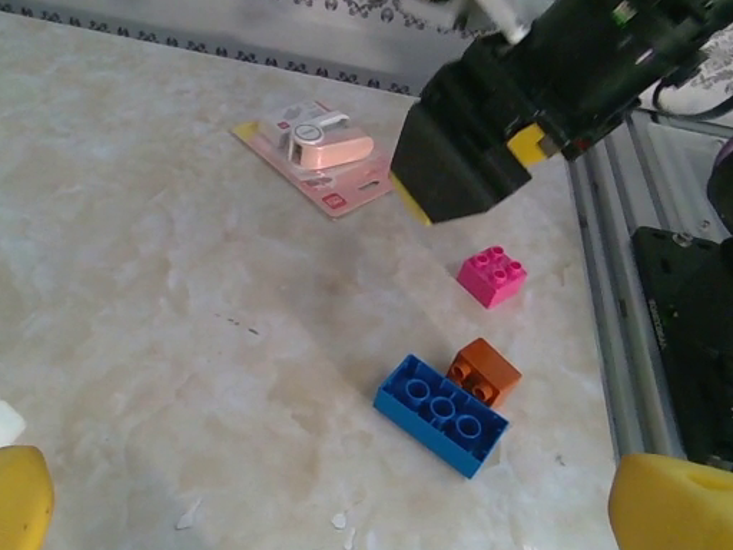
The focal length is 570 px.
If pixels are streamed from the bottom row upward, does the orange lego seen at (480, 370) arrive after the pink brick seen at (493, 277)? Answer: no
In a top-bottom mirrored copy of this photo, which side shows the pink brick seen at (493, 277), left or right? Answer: right
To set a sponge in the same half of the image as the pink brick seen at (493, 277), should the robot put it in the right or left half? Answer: right
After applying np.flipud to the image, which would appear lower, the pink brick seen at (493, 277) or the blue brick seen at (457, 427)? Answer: the pink brick
